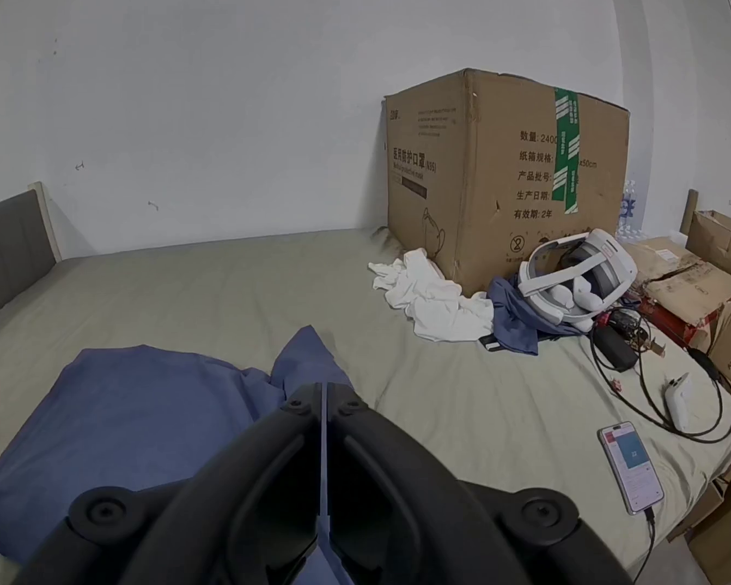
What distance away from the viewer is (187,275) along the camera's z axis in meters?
0.808

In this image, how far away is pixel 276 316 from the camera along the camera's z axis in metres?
0.639

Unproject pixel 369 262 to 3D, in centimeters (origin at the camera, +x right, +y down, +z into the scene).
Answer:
(1.1, -8.6, 89.3)

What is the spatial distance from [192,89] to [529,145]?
1075 mm

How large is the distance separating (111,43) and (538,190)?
149.7 centimetres

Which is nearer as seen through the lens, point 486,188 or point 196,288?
point 486,188

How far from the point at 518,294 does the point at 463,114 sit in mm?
367

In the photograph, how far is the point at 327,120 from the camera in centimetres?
98.2

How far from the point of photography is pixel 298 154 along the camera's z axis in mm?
1020

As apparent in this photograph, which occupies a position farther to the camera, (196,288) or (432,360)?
(196,288)

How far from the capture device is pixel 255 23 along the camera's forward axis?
74.6 cm

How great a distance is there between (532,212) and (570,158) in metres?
0.162

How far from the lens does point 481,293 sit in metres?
0.633

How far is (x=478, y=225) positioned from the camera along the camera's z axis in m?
0.601

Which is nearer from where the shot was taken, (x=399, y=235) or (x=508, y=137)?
(x=508, y=137)

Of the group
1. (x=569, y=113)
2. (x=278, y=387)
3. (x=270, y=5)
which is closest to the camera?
(x=278, y=387)

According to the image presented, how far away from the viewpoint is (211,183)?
999 millimetres

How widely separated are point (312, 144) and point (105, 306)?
86.4cm

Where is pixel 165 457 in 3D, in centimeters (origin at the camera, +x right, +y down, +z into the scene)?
(-25.6, 23.2, 32.2)

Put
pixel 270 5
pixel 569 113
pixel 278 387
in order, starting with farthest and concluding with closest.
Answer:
pixel 270 5 > pixel 569 113 > pixel 278 387

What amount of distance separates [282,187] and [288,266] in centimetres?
38.6

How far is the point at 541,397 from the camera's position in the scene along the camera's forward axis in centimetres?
43.9

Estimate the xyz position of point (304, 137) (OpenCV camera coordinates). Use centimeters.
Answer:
(-21.0, -55.1, 99.5)
